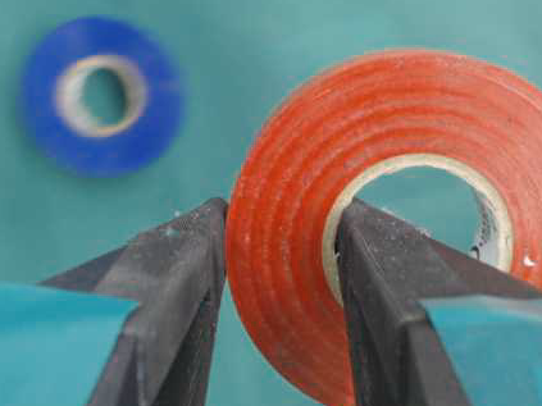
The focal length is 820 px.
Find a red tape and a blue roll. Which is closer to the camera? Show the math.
Red tape: pixel (379, 108), depth: about 14.3 cm
Blue roll: pixel (86, 45), depth: about 39.1 cm
Compare the depths: 14.3 < 39.1
Closer to the camera: red tape
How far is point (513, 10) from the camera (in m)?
0.40
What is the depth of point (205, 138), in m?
0.41
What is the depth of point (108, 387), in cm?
8.3
